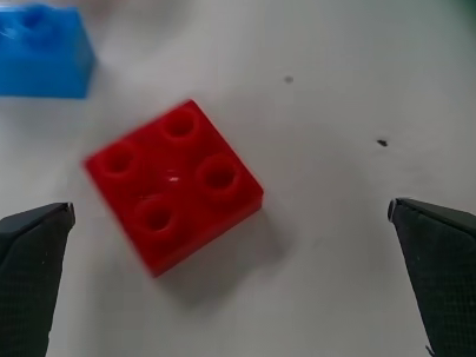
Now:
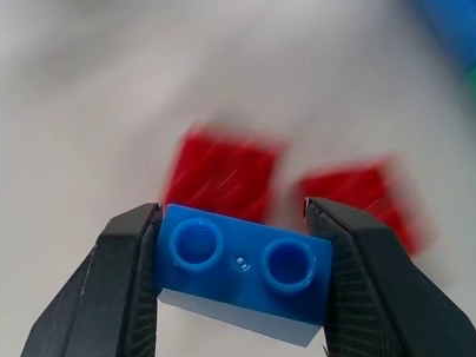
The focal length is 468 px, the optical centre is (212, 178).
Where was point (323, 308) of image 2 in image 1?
on the gripper
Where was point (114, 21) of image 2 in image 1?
out of view
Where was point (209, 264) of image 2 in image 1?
moved
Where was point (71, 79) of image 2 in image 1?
out of view
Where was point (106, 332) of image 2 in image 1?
on the gripper
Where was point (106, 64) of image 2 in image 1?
out of view
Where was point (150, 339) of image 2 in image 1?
on the gripper
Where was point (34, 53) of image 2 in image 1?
out of view
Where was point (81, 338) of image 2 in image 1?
on the gripper
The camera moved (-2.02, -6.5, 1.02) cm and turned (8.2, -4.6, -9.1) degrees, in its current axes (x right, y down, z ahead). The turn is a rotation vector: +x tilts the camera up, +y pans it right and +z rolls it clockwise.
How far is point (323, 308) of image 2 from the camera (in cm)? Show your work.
Same point in image 1: it moves with the camera, so can't triangulate
Depth ~ 8.1 cm
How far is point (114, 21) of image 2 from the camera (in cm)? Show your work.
Same point in image 1: out of view, so can't triangulate
Depth ~ 19.9 cm
